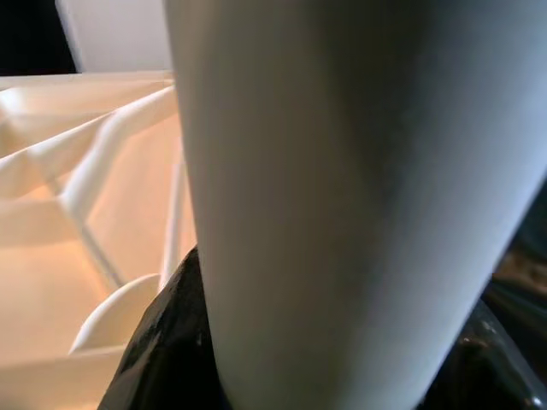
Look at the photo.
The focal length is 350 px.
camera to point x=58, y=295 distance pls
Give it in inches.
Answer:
6.4 inches
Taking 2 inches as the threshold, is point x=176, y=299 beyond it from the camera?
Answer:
yes
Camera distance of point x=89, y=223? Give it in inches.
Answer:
8.1 inches
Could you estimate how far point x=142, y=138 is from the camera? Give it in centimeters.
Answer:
31.0 centimeters
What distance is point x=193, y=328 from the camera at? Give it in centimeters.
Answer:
6.0 centimeters
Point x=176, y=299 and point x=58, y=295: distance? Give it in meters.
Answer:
0.132 meters
